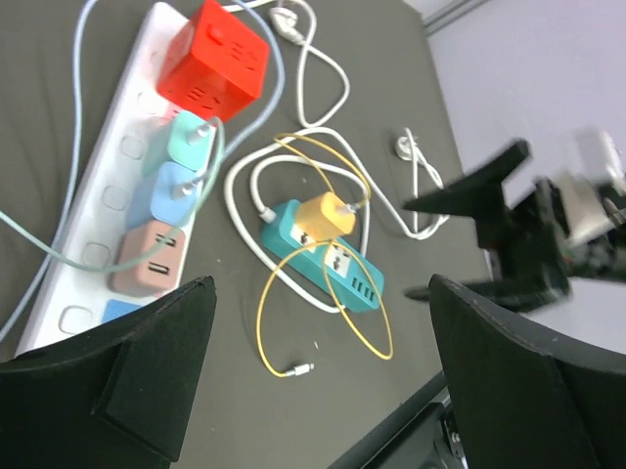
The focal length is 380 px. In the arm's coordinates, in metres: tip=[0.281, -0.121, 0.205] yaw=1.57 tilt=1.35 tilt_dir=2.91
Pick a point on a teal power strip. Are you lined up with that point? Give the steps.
Teal power strip: pixel (281, 236)
Going straight down, the gripper lands at: (133, 329)
Error right in the picture ≈ 0.110 m
Error up in the picture ≈ 0.095 m
Picture right, in the arm's axes = (cos(yaw), sin(yaw)) = (cos(1.57), sin(1.57)) = (0.001, 1.000)
Picture up, in the arm's axes = (-sin(yaw), cos(yaw)) = (-1.000, 0.001)
Move = error right · picture right + error up · picture up = 0.110 · (0.001, 1.000) + 0.095 · (-1.000, 0.001) = (-0.095, 0.110) m
New position = tip + move = (0.281, -0.121) + (-0.095, 0.110) = (0.186, -0.011) m
Distance to move = √((-0.095)² + 0.110²) = 0.145 m
Lined up (within 0.02 m)? 0.145 ≥ 0.02, so no
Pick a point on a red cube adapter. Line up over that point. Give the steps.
Red cube adapter: pixel (216, 59)
Going straight down, the gripper lands at: (133, 329)
Error right in the picture ≈ -0.010 m (as if seen from straight overhead; perspective puts the point's pixel right of the landing spot)
Error up in the picture ≈ 0.182 m
Picture right, in the arm's axes = (cos(yaw), sin(yaw)) = (cos(1.57), sin(1.57)) = (0.001, 1.000)
Picture up, in the arm's axes = (-sin(yaw), cos(yaw)) = (-1.000, 0.001)
Move = error right · picture right + error up · picture up = -0.010 · (0.001, 1.000) + 0.182 · (-1.000, 0.001) = (-0.182, -0.010) m
New position = tip + move = (0.281, -0.121) + (-0.182, -0.010) = (0.099, -0.131) m
Distance to move = √((-0.182)² + (-0.010)²) = 0.182 m
Lined up before moving (within 0.02 m)? 0.182 ≥ 0.02, so no
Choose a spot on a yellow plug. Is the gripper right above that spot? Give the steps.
Yellow plug: pixel (323, 217)
Going straight down, the gripper lands at: (133, 329)
Error right in the picture ≈ 0.126 m
Error up in the picture ≈ 0.108 m
Picture right, in the arm's axes = (cos(yaw), sin(yaw)) = (cos(1.57), sin(1.57)) = (0.001, 1.000)
Picture up, in the arm's axes = (-sin(yaw), cos(yaw)) = (-1.000, 0.001)
Move = error right · picture right + error up · picture up = 0.126 · (0.001, 1.000) + 0.108 · (-1.000, 0.001) = (-0.108, 0.126) m
New position = tip + move = (0.281, -0.121) + (-0.108, 0.126) = (0.173, 0.005) m
Distance to move = √((-0.108)² + 0.126²) = 0.166 m
Lined up (within 0.02 m)? 0.166 ≥ 0.02, so no
